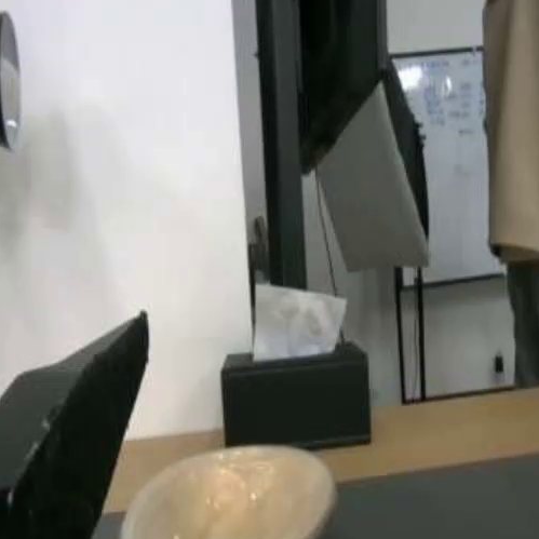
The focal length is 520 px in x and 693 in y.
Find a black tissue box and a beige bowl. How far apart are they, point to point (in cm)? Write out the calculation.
Black tissue box: at (307, 403), depth ~ 70.4 cm
Beige bowl: at (220, 533), depth ~ 43.9 cm
Offset across the image ~ 9.5 cm
Depth offset = 70.4 - 43.9 = 26.5 cm
Straight-line distance = sqrt(offset across the image**2 + depth offset**2) = sqrt(9.5**2 + 26.5**2) = 28.2 cm
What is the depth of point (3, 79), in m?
0.63
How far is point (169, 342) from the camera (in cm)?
84.8
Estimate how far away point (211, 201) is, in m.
0.84
